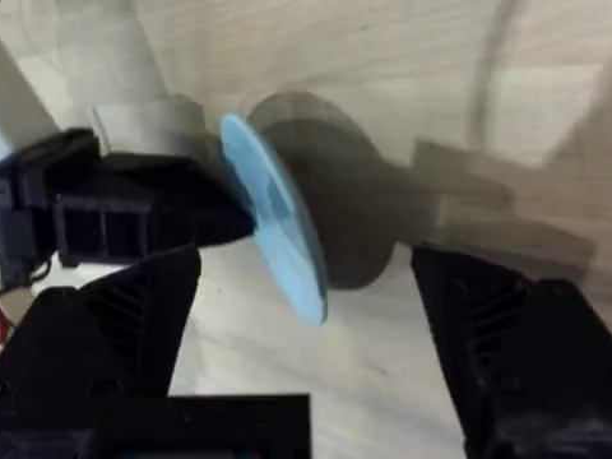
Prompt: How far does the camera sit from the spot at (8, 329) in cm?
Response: 70.5 cm.

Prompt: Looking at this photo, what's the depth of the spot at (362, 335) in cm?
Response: 27.7 cm.

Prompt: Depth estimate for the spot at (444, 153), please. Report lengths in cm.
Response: 19.8 cm.

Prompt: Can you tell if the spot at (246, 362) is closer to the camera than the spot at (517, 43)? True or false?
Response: False.

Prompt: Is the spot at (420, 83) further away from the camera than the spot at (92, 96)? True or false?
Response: False.

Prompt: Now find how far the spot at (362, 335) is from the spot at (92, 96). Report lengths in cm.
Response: 27.1 cm.

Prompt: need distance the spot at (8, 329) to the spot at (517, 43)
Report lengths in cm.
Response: 78.5 cm.

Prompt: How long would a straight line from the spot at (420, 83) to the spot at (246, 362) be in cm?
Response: 26.7 cm.

